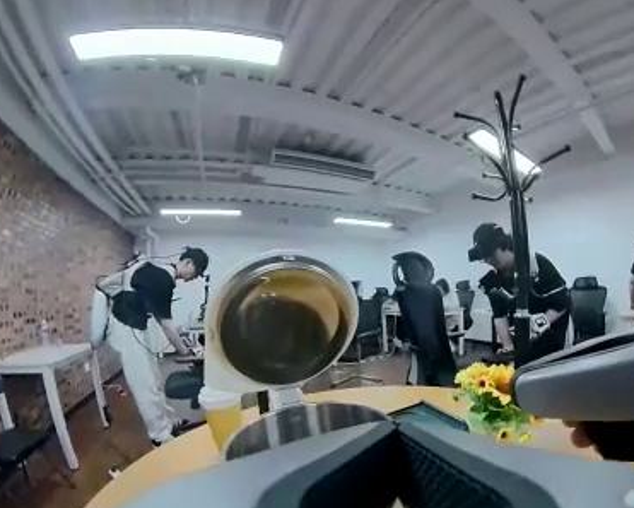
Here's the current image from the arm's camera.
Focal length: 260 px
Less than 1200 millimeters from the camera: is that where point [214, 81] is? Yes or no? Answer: no
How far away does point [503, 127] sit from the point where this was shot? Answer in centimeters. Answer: 67.8 centimeters
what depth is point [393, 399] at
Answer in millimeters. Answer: 624 millimeters
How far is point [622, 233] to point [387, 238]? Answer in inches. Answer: 144.6 inches
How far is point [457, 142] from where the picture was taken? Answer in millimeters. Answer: 2869 millimeters
